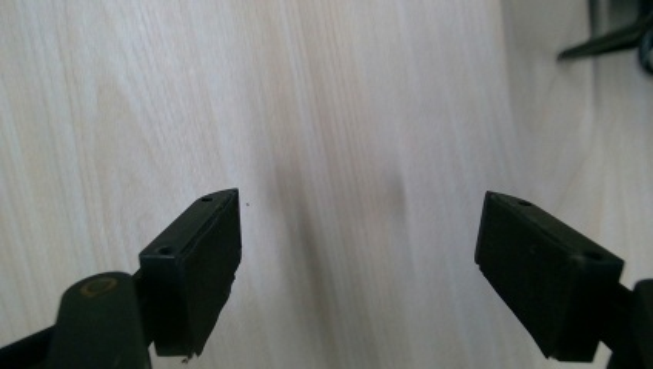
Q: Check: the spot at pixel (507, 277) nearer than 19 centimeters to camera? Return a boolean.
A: true
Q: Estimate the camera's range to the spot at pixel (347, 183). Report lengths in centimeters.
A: 13.4
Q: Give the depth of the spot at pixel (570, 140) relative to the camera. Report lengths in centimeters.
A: 13.7
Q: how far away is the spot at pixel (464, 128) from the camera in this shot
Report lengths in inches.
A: 5.3
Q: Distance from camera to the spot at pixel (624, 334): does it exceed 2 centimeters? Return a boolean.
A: true
